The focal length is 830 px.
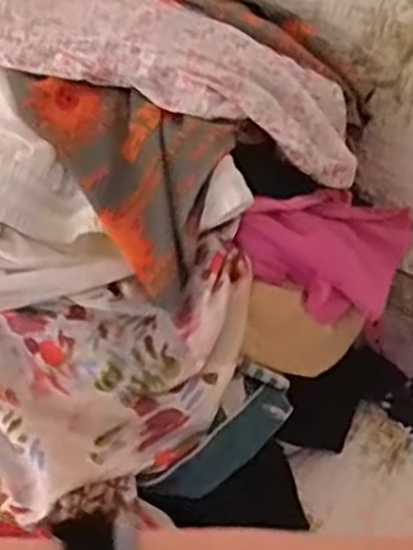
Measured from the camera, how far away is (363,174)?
85.5 cm

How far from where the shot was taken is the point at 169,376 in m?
0.71

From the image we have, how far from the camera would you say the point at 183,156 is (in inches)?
27.62

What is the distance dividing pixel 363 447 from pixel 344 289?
168mm

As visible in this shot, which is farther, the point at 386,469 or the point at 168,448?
the point at 386,469

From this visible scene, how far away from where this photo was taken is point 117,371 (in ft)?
2.28

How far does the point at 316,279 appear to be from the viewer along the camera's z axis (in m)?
0.76

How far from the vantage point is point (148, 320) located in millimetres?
726

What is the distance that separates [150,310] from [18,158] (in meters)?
0.17

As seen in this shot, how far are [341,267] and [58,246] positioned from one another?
262 millimetres

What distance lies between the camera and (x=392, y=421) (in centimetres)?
84.0

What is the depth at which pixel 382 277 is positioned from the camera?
801mm

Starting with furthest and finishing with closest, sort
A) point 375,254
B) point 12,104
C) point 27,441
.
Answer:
point 375,254 → point 12,104 → point 27,441

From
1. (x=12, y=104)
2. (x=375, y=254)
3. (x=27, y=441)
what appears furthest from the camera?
(x=375, y=254)

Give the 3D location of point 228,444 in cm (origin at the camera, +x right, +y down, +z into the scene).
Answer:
(1.9, 14.8, 71.8)

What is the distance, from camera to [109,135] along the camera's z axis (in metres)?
0.71

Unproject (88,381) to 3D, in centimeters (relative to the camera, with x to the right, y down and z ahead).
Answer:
(-9.8, 8.9, 68.5)

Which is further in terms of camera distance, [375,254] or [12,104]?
[375,254]

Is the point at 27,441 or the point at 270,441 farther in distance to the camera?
the point at 270,441

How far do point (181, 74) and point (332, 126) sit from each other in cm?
14.5

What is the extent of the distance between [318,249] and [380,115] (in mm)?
169

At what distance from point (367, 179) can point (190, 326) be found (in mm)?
273

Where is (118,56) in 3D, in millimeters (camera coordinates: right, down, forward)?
(-77, -191, 738)
